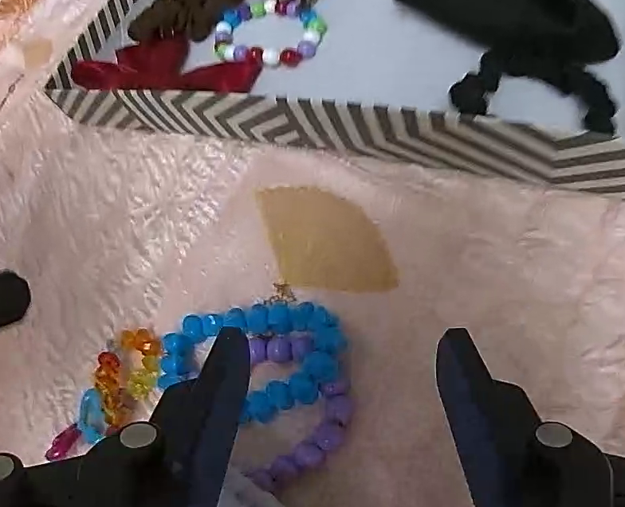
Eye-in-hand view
What distance separates pixel x=488, y=279 from the camera? Reply in plain English. Answer: Close to 16.3 centimeters.
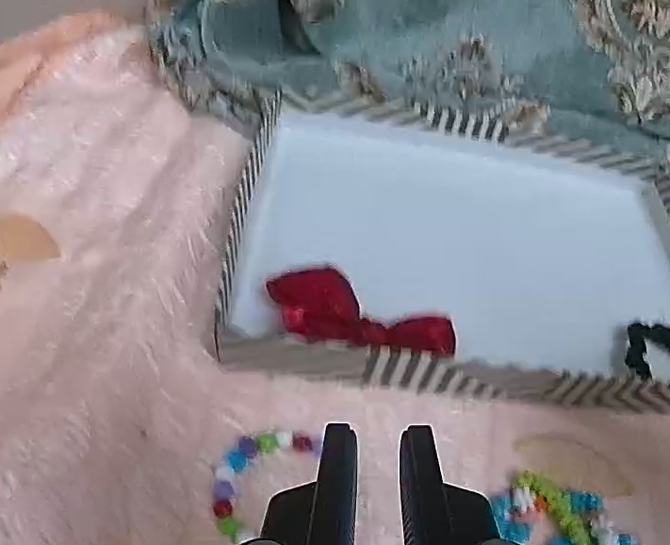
What distance separates pixel x=138, y=242 from the camera? Reply in plain English. Answer: Close to 34.4 centimeters.
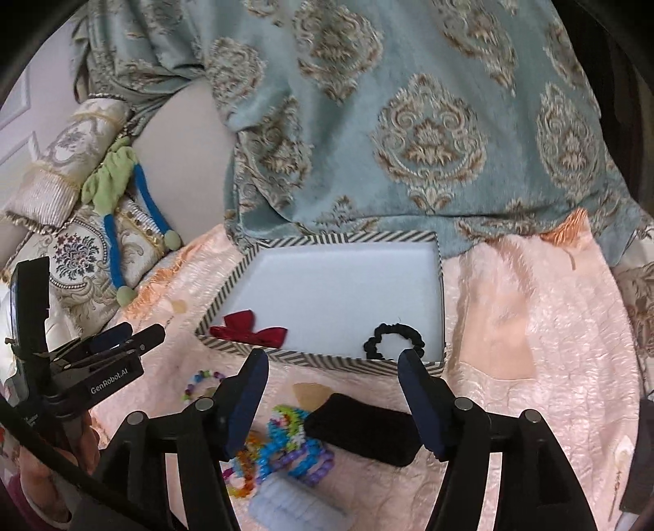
What distance separates pixel x=321, y=485 from the camera? Reply in plain English. Answer: Close to 18.0 centimeters.
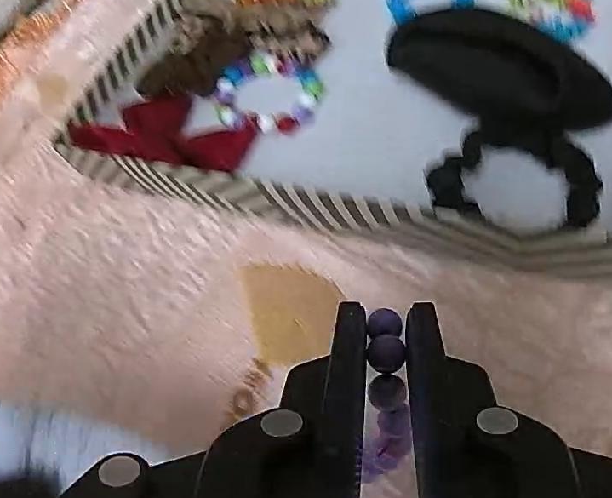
What distance separates pixel x=234, y=346 from the camera? Reply in plain English. Answer: Close to 22.0 centimeters.
